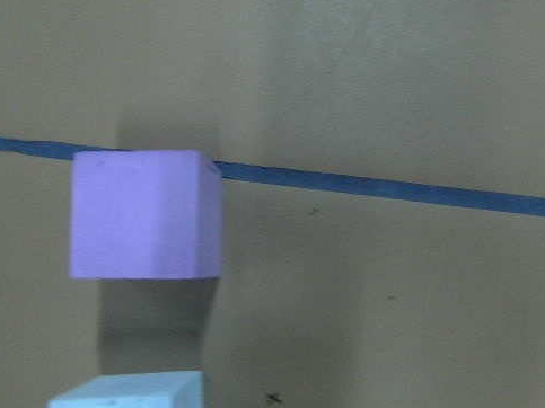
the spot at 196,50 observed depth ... 311mm.
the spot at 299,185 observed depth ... 297mm.
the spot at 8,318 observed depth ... 302mm.
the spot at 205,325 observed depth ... 293mm.
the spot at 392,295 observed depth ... 286mm.
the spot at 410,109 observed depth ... 296mm.
